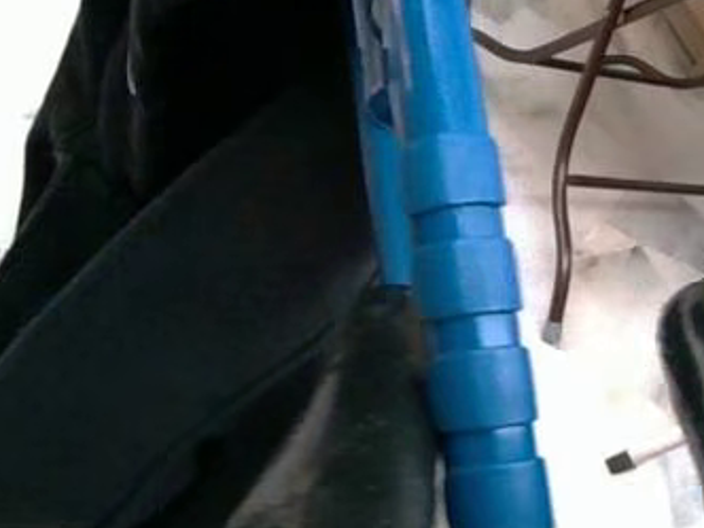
Estimate, in the real 3D scene, the distance from pixel [495, 397] to pixel [673, 333].
2.9cm
Of pixel [448, 363] and pixel [571, 308], which sits deeper in the scene?
pixel [571, 308]
Pixel [100, 476] from pixel [448, 363], distance?
16.0cm
How much distance separates the camera from pixel [418, 172]?
9.0cm
what depth is pixel [425, 90] at
9.5cm
Compare the depth of pixel [673, 333] and pixel [100, 476]; which is closer to the camera?
pixel [673, 333]
If I'm looking through this camera, how far away is pixel [495, 397]?
8.0cm
